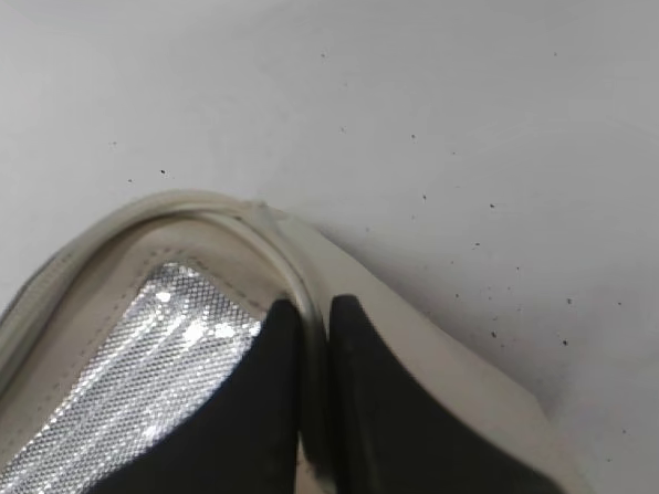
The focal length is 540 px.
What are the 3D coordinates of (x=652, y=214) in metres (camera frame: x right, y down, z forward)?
(0.158, -0.016, 0.270)

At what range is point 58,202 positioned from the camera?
1.083 ft

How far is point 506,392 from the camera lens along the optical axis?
27.0 centimetres

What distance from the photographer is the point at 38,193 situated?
33.3cm

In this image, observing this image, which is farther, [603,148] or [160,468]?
[603,148]

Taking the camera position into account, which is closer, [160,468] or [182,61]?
[160,468]

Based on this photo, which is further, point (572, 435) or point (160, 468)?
point (572, 435)

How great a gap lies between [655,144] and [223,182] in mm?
227

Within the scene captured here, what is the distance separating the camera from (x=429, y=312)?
284 mm

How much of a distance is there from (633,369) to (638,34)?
0.168m

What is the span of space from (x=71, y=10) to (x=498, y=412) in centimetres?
34.5

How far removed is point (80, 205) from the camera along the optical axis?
327mm

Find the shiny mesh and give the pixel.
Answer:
(133, 361)

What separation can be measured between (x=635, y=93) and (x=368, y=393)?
26.6 cm

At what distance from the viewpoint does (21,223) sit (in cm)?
33.3

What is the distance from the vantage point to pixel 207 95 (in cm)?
31.9

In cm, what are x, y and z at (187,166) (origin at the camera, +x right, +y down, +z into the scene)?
(-8.4, -4.7, 31.6)

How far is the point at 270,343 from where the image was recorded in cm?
9.4
